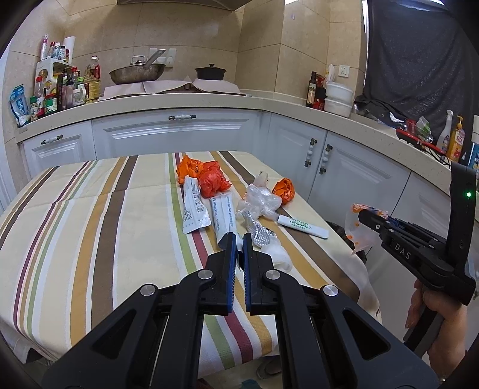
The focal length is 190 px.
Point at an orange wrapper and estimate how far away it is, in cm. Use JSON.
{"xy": [283, 188], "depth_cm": 33.9}
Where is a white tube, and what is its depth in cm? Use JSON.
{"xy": [283, 220], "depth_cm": 28.7}
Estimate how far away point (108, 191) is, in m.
0.31
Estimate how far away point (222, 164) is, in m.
0.48
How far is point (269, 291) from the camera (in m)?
0.07
